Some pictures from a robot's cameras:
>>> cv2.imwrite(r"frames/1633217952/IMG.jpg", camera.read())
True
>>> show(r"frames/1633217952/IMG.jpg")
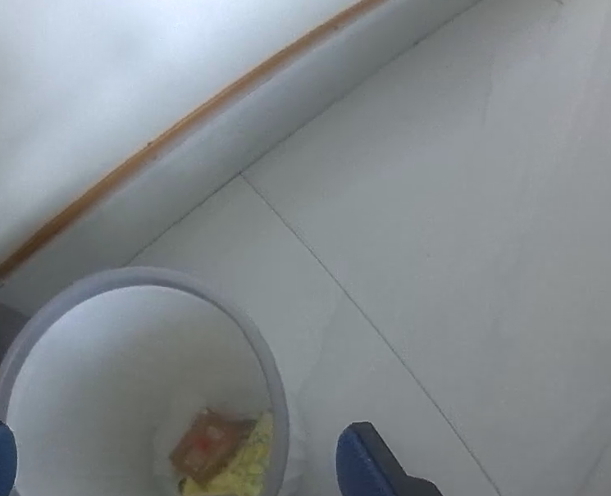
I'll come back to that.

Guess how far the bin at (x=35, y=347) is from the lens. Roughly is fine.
approx. 11 inches
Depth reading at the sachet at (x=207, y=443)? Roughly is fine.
approx. 16 inches
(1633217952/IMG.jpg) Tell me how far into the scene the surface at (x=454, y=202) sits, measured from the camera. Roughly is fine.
approx. 20 inches
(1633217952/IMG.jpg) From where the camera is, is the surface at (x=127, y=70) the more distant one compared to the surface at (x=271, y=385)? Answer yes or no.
yes
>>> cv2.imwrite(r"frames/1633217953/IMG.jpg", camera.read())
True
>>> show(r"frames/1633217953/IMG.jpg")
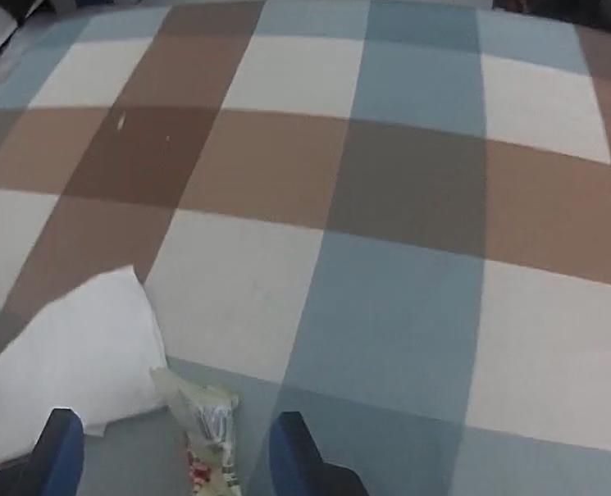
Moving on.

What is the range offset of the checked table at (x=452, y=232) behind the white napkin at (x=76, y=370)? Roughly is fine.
approx. 1 inch
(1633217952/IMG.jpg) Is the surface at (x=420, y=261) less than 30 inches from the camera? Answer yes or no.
yes
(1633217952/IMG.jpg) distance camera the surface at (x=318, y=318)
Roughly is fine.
approx. 19 inches
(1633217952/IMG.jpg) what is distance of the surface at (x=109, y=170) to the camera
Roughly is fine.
approx. 17 inches
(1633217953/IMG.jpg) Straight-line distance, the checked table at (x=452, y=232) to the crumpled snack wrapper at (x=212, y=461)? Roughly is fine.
approx. 5 inches
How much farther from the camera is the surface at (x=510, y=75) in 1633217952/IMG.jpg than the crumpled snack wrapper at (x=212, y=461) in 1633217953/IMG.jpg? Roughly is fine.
17 inches
